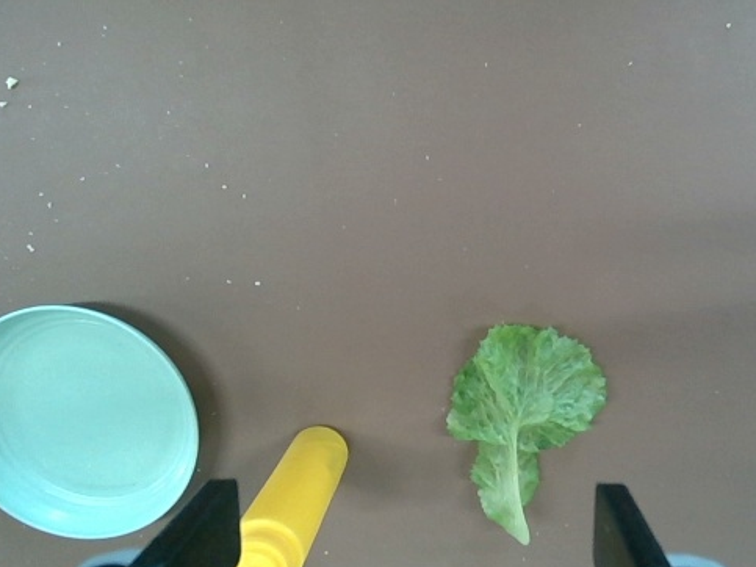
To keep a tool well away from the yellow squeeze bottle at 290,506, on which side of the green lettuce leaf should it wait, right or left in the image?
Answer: right
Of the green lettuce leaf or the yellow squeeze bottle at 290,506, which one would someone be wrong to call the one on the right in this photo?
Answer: the yellow squeeze bottle
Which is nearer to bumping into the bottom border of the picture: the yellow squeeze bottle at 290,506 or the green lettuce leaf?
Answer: the yellow squeeze bottle
